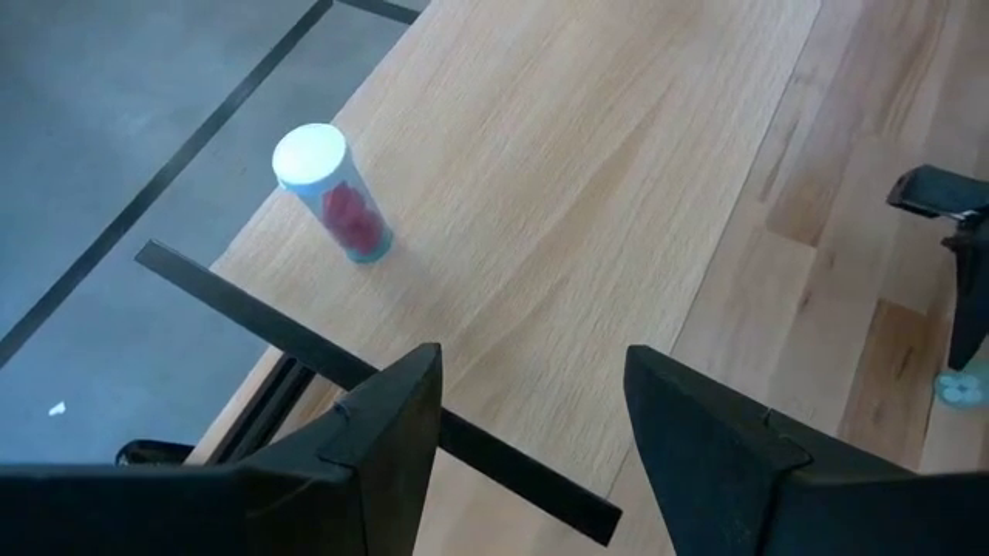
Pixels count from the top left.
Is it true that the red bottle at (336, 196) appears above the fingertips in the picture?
yes
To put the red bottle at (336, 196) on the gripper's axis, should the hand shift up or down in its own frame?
up
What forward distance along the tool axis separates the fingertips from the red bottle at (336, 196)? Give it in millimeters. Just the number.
76
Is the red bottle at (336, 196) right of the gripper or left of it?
left
